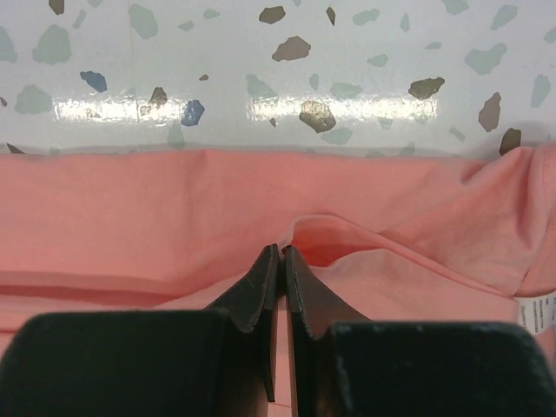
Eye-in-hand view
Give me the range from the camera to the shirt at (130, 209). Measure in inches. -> 7.5 in
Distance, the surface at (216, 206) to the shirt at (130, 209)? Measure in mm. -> 48 mm
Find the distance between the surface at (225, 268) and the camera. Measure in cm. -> 20.2 cm
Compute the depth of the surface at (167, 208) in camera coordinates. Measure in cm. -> 19.1 cm
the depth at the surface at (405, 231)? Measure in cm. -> 18.8 cm
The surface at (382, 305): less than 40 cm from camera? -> Yes
